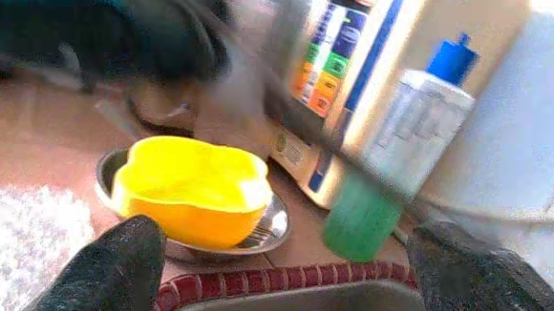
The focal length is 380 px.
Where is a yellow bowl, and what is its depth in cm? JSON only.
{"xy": [206, 192], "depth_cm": 32.6}
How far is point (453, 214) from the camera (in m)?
0.457
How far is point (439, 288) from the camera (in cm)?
8.6
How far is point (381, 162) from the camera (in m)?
0.329
